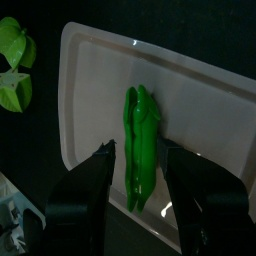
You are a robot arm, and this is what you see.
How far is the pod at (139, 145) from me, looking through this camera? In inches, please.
5.5in.
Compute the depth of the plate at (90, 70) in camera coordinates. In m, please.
0.186m.
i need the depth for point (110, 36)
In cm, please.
15.6cm.
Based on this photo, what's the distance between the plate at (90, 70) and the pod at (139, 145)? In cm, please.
9.5cm.
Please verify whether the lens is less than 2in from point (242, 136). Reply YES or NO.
NO.
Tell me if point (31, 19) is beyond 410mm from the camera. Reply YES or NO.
NO.
